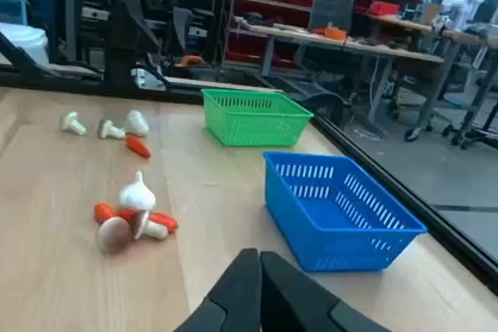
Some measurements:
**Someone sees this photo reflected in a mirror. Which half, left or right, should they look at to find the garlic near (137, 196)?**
right

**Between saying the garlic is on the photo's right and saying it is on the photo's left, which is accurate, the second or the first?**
the second

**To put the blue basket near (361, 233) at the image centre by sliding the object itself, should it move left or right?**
left

